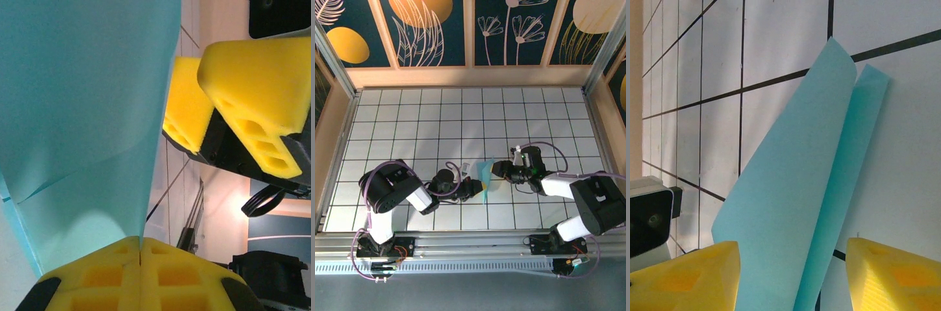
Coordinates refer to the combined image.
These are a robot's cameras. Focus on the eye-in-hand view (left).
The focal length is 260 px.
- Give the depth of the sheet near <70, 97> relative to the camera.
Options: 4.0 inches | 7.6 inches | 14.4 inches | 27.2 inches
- 4.0 inches
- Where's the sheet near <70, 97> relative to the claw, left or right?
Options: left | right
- left
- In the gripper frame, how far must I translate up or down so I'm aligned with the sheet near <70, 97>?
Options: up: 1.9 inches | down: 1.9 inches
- up: 1.9 inches
